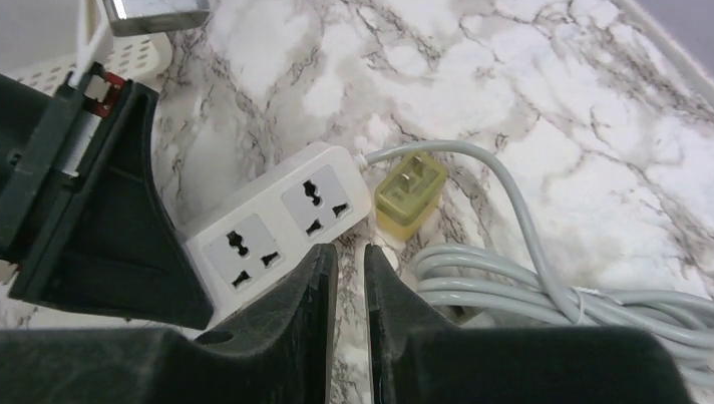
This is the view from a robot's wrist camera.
> The spot at pixel (492, 196): less than 500 mm from camera? Write 1 for yes and 0 for no.
1
> So how far away from us is the spot at pixel (712, 141) in this picture?
Roughly 298 mm from the viewpoint.
> Roughly how far is the spot at pixel (638, 96) from the spot at pixel (310, 259) in the actual scene?
It's about 308 mm.
> Let me know how far beyond the spot at pixel (310, 259) the spot at pixel (382, 200) sits along the viewing direction.
Estimated 122 mm.
